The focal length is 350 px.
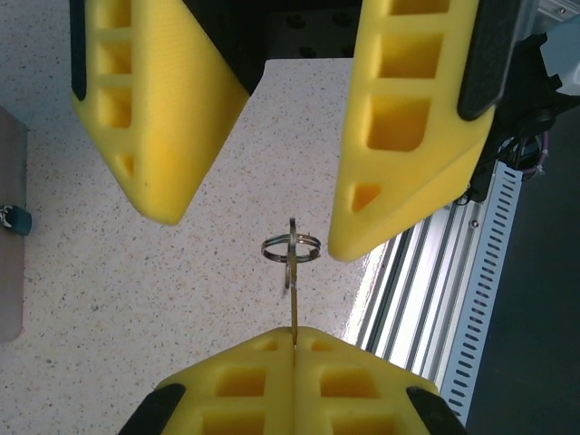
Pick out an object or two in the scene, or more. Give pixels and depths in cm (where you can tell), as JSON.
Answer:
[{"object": "key ring", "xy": [292, 247]}, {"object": "desk", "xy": [182, 300], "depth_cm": 38.4}]

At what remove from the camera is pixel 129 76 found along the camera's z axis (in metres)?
0.08

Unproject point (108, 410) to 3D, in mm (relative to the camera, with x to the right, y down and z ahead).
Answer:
(-183, 195, 352)

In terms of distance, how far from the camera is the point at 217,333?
1.255ft

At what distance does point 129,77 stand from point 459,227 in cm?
45.1

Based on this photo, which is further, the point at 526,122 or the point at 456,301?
the point at 456,301

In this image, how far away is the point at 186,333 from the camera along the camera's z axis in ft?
1.24

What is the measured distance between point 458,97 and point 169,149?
0.07 m

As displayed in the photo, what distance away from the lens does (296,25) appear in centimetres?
11.9

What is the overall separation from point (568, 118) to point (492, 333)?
34.4cm

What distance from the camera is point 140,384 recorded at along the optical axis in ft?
1.18

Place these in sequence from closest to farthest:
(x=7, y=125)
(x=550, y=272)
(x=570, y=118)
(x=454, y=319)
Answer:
(x=7, y=125)
(x=454, y=319)
(x=550, y=272)
(x=570, y=118)

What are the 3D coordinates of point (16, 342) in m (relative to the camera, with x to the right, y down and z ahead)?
(-0.275, 0.126, 0.352)

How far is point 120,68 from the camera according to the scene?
0.09 metres

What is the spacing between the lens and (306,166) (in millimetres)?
439

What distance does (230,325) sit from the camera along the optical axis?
15.20 inches

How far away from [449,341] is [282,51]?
406mm

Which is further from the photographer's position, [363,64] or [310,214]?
[310,214]
